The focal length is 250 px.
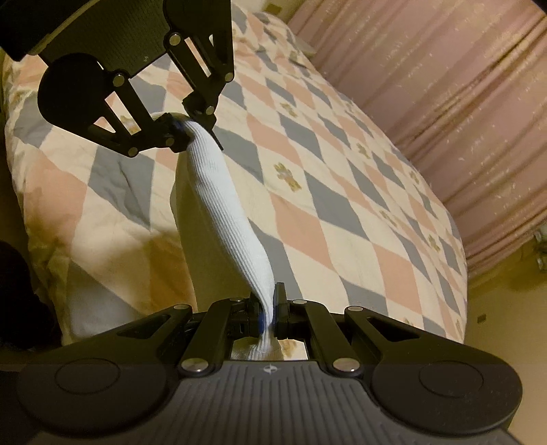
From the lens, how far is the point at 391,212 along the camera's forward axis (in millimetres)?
788

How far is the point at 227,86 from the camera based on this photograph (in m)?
0.661

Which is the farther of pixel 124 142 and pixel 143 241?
pixel 143 241

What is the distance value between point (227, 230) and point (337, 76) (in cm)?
199.4

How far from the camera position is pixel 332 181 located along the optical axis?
663 millimetres

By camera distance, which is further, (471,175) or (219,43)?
(471,175)

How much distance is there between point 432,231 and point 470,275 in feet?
3.972

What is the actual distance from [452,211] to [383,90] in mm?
1033

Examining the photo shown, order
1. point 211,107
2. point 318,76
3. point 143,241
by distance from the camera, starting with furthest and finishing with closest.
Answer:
point 318,76 > point 143,241 > point 211,107

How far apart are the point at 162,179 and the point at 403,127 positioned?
1.743m

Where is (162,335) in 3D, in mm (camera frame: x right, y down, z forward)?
(-33, 31, 66)

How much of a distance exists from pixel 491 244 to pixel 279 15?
2.482 m

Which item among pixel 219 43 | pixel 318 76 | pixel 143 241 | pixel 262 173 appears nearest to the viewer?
pixel 219 43

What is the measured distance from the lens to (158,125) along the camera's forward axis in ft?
0.521

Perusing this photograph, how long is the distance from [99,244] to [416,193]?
3.819ft

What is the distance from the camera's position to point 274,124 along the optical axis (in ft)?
2.207

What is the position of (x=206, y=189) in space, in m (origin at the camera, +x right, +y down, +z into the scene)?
(-0.033, -0.022, 0.124)

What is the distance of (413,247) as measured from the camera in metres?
0.682

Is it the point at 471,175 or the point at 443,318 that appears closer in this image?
the point at 443,318

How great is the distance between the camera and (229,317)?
88 mm

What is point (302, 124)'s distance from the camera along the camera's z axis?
2.499 feet

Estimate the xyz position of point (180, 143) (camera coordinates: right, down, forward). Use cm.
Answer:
(-6.8, -6.5, 17.0)

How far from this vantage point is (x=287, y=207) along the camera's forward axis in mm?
531
